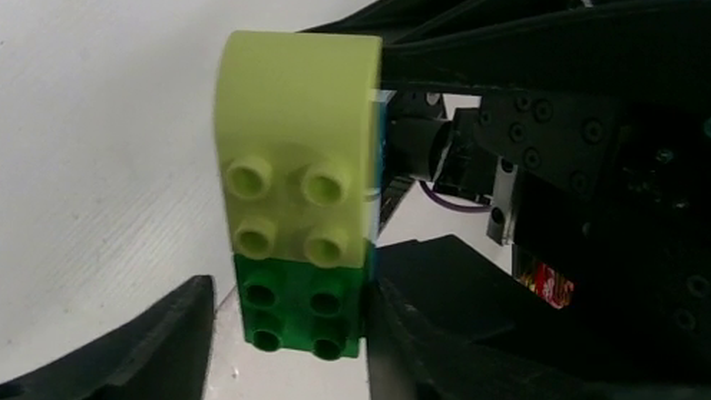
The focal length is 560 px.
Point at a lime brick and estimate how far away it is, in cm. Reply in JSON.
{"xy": [297, 145], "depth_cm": 11.1}
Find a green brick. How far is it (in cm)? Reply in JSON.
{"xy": [300, 308], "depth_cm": 13.7}
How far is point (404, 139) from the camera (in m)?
0.536
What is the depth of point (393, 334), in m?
0.103
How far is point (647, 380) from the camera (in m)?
0.145
